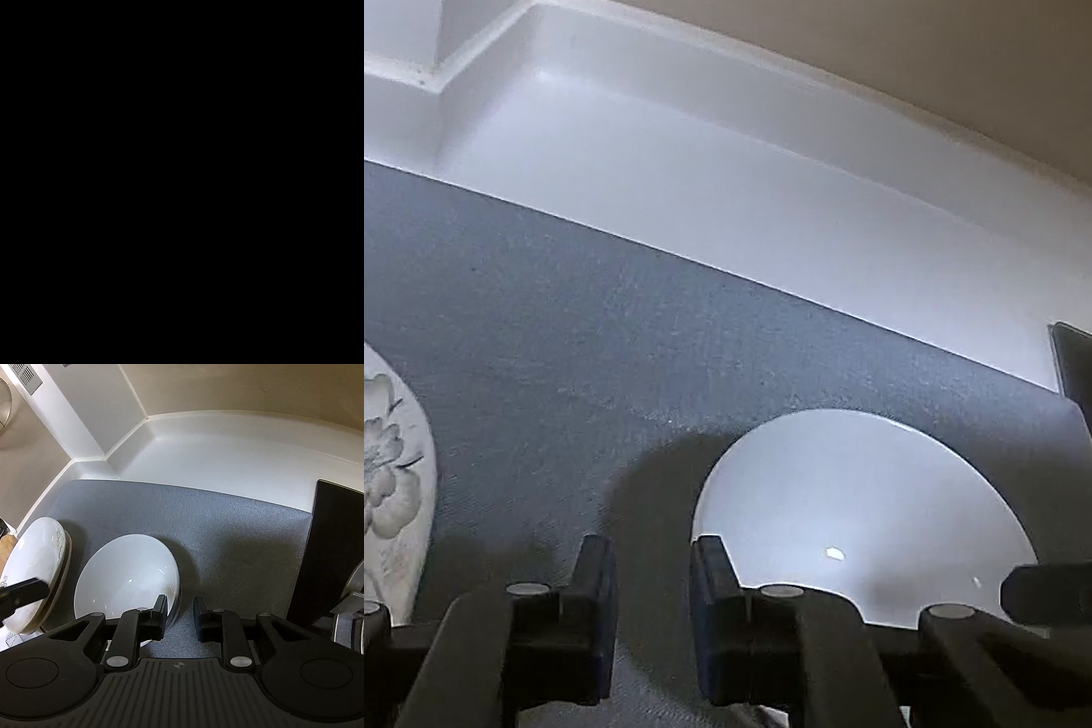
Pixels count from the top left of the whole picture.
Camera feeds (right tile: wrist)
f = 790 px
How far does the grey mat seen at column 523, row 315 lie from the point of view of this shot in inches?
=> About 12.7 inches.
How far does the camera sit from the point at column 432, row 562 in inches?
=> Approximately 9.4 inches.
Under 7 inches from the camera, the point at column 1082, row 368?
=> no
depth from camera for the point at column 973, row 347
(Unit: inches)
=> The camera is 16.5 inches from the point at column 973, row 347.
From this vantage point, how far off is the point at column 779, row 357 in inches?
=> 13.9 inches, roughly.
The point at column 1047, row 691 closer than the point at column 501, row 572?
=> yes
